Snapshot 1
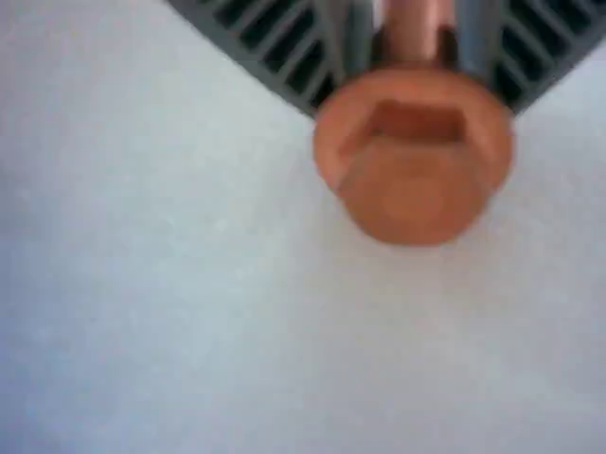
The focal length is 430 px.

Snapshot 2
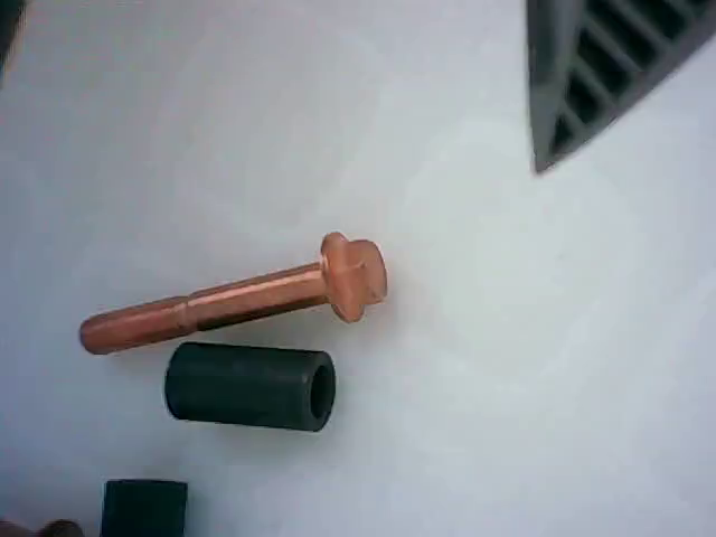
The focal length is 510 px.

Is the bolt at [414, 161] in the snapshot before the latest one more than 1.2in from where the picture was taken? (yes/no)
Yes.
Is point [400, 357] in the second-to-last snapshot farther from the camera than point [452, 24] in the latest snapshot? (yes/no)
No.
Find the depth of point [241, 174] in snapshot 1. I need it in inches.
Approx. 4.4in.
